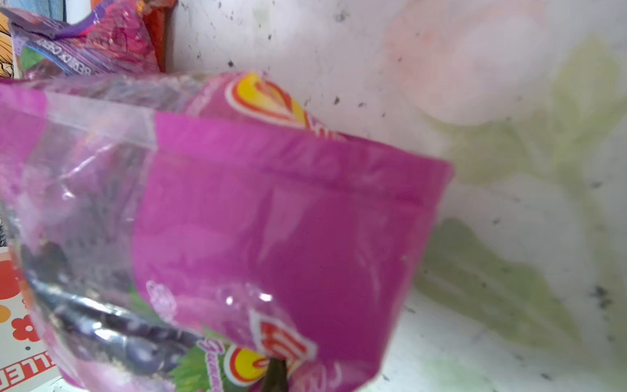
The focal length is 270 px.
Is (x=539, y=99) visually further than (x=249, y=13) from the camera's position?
No

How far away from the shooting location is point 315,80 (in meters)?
0.11

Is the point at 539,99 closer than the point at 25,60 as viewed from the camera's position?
Yes

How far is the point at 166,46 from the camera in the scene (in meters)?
0.16

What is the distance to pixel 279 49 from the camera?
113mm

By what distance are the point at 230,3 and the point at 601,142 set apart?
0.14 m

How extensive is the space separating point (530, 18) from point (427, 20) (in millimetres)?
23

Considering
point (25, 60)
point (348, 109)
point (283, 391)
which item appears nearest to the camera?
point (283, 391)

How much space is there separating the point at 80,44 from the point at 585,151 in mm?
197

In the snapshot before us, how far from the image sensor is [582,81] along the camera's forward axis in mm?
70

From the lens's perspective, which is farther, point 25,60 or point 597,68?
point 25,60

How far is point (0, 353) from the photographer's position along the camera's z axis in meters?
0.24

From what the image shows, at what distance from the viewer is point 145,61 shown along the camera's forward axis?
0.470ft

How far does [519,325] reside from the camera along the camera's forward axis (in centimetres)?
8.5

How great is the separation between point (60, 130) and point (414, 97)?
0.341 ft

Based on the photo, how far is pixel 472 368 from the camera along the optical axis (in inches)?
3.68

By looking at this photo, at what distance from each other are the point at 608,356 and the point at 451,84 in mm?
76

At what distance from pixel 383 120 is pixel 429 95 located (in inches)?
0.58

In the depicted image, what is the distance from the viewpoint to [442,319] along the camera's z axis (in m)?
0.10

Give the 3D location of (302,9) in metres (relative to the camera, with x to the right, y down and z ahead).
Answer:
(-0.005, -0.064, 0.104)

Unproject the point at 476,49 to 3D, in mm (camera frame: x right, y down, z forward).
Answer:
(43, -36, 79)

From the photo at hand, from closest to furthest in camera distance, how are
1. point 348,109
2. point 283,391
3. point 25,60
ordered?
point 283,391 < point 348,109 < point 25,60

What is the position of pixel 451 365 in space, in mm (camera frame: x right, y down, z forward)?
(47, 55, 97)
